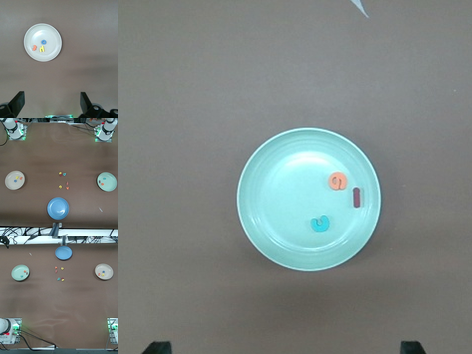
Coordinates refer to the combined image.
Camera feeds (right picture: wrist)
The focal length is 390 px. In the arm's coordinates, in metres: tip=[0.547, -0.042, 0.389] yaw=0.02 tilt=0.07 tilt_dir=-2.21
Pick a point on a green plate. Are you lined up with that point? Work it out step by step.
Green plate: at (279, 190)
Spot straight below the gripper: (316, 208)
Offset right in the image: about -0.051 m
Offset up in the image: about 0.026 m
Image right, in the arm's axes = (cos(yaw), sin(yaw)) = (cos(0.02), sin(0.02)) = (1.000, 0.020)
Image up, in the arm's axes = (-sin(yaw), cos(yaw)) = (-0.020, 1.000)
Move = offset right * image right + offset up * image up = -0.051 * (1.000, 0.020) + 0.026 * (-0.020, 1.000) = (-0.052, 0.025) m
Target = tip + move = (0.547, -0.042) + (-0.052, 0.025) = (0.495, -0.017) m
Length of the move = sqrt((-0.052)^2 + 0.025^2) = 0.058 m
Lined up (within 0.02 m)? 0.058 >= 0.02, so no
